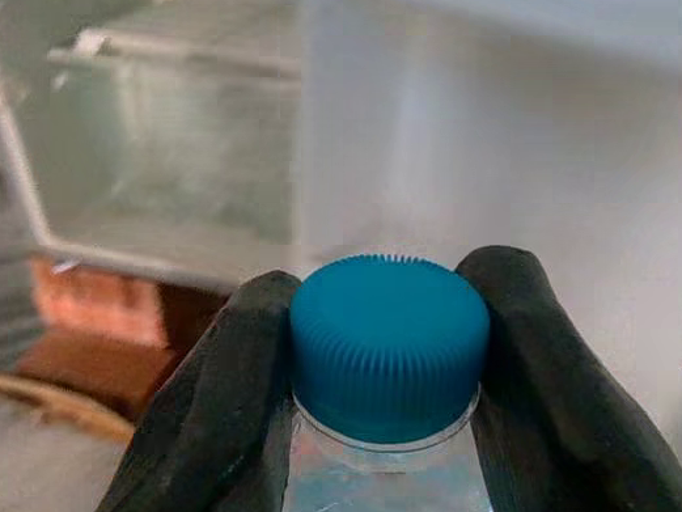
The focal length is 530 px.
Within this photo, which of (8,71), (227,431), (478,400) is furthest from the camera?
(8,71)

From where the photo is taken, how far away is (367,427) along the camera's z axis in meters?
0.073

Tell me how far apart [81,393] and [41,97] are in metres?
0.396

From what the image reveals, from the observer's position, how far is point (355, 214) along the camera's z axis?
0.424m

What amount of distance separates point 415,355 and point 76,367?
2.634 ft

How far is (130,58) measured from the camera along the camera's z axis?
0.596 meters

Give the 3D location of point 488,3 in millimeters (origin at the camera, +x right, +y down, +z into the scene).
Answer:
(70, -119, 248)

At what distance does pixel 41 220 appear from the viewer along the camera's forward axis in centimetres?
66.8

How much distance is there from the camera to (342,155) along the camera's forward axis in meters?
0.385

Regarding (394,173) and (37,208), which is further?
(37,208)

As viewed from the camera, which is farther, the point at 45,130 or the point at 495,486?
the point at 45,130

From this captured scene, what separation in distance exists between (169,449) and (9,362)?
36.94 inches

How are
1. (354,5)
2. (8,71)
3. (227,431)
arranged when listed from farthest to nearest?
(8,71) → (354,5) → (227,431)

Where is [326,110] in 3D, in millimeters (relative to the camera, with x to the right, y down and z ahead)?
(-10, -98, 358)

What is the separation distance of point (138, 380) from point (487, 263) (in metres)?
0.745

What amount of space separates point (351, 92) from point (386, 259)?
0.964ft

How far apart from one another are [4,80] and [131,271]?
0.257m

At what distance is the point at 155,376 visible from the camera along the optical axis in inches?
29.38

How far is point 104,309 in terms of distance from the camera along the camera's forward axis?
0.766m

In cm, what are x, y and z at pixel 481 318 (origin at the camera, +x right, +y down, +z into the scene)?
(2.0, 0.9, 7.5)

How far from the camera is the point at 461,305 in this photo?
77 mm

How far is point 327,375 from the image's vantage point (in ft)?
0.238

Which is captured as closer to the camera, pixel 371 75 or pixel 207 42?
pixel 371 75
